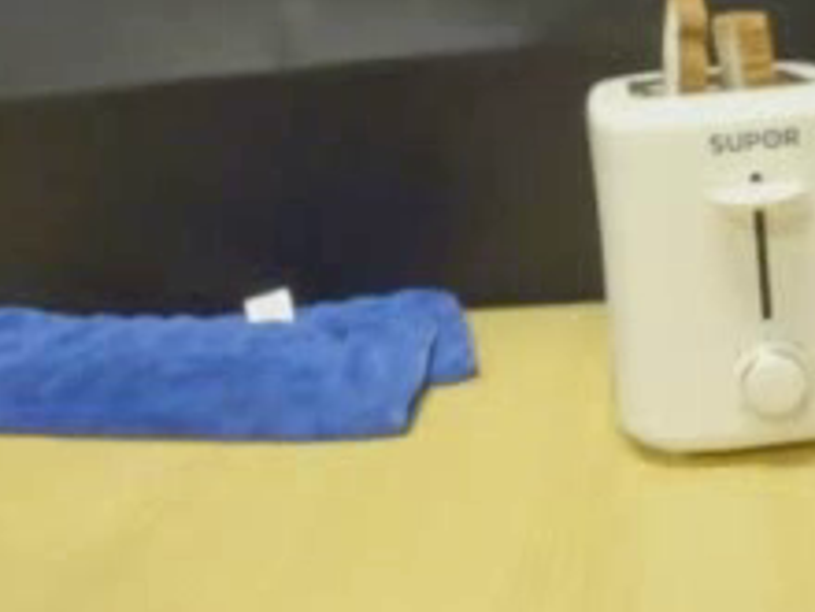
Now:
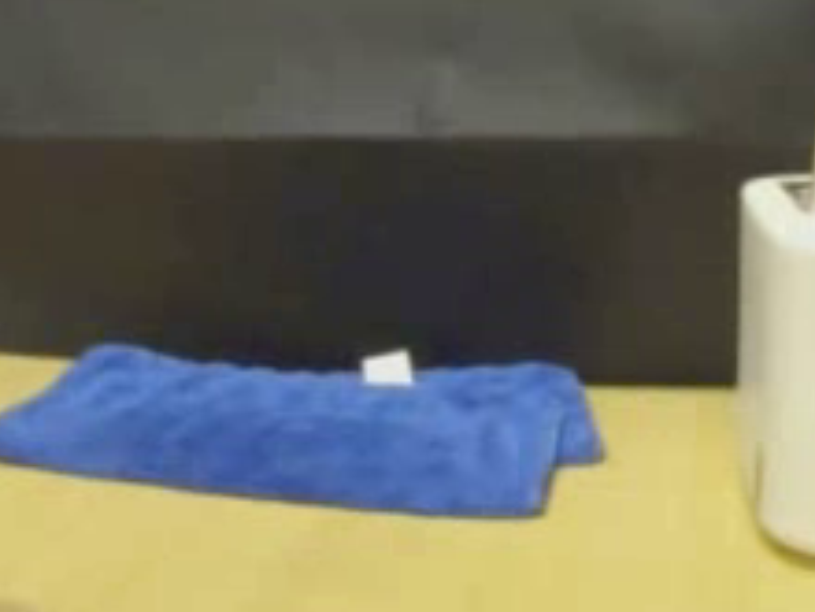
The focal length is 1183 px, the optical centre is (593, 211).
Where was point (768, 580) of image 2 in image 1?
[632, 483]
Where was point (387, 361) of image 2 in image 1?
[267, 300]
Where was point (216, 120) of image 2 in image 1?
[82, 76]
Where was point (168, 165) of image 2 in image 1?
[41, 125]
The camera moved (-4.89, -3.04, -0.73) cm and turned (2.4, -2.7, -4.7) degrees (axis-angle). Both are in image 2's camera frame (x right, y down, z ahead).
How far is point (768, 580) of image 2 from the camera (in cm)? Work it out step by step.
Match in image 1: (632, 483)
Lens distortion: too large to triangulate
Depth by eye ≈ 47.8 cm
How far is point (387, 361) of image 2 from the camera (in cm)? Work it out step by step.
Match in image 1: (267, 300)
Lens distortion: too large to triangulate
Depth by eye ≈ 78.1 cm
